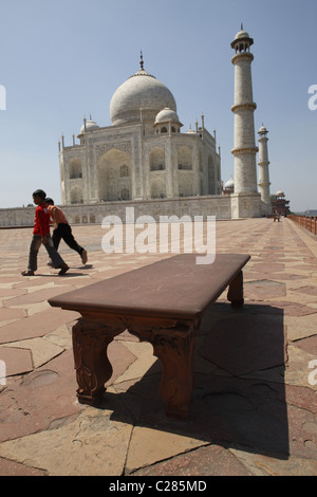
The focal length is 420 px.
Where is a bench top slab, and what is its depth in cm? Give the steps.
Position in the image: (159, 288)
Endpoints: (51, 305), (249, 258)
Size in pixels = sqrt((249 - 51)^2 + (305 - 258)^2) = 204 px
True size: about 130.9 cm
Distance = focal length * true size / size in pixels = 420 * 130.9 / 204 = 269.5 cm
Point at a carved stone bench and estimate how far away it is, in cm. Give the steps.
Position in the image: (150, 319)
Endpoints: (76, 364), (249, 256)
Size in pixels = sqrt((249 - 76)^2 + (364 - 256)^2) = 204 px
True size: about 120.0 cm
Distance = focal length * true size / size in pixels = 420 * 120.0 / 204 = 247.1 cm
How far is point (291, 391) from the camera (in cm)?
258.3
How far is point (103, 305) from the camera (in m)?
2.40
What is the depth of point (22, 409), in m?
2.50
